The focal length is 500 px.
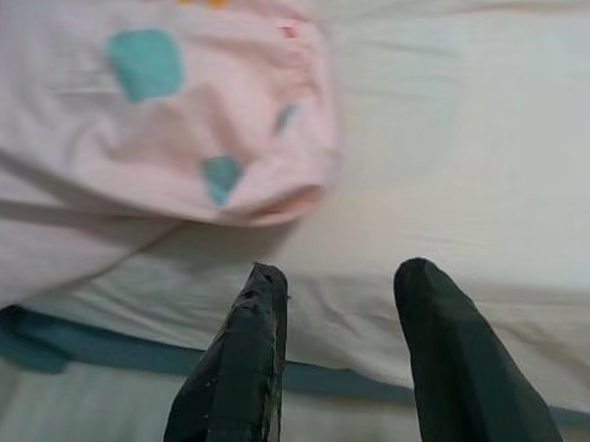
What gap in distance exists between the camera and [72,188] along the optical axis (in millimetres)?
405

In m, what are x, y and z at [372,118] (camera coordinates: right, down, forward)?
(0.078, -0.102, 0.521)

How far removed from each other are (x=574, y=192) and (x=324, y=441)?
548mm

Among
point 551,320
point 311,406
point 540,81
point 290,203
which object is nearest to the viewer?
point 290,203

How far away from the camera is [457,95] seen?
530mm

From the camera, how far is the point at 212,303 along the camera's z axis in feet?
1.620

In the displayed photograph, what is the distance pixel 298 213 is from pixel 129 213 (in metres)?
0.139

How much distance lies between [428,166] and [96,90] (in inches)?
11.64

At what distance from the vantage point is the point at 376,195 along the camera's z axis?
47.2 cm

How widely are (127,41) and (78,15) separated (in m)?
0.051

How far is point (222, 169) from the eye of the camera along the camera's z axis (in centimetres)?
38.3

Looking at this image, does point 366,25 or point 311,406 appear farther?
point 311,406

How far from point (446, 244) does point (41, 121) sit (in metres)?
0.345

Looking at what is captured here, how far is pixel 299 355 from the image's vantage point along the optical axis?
0.539 meters

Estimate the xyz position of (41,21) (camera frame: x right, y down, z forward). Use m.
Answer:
(-0.201, -0.158, 0.409)

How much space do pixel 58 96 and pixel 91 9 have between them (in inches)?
2.88

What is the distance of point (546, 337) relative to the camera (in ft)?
1.451

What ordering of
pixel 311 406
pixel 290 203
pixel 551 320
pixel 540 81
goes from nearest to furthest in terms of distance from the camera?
pixel 290 203, pixel 551 320, pixel 540 81, pixel 311 406

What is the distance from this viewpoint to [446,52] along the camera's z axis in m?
0.565

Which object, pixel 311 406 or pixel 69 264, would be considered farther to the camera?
pixel 311 406

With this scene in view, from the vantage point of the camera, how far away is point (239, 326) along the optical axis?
0.080 metres

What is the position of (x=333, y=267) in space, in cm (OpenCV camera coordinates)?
(3.3, 4.2, 44.5)

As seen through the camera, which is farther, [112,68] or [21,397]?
[21,397]
